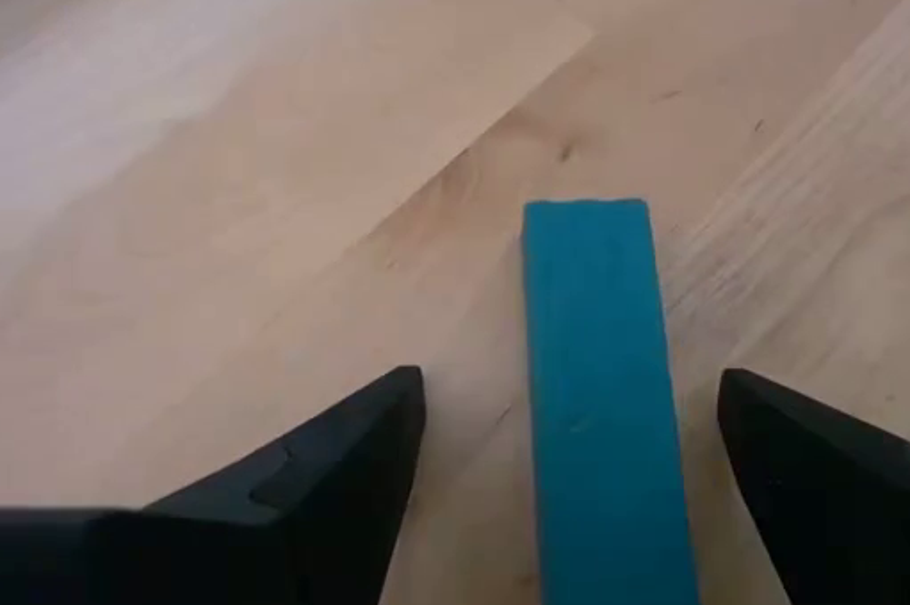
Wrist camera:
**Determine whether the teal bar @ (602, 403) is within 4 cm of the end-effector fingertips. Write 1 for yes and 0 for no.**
1

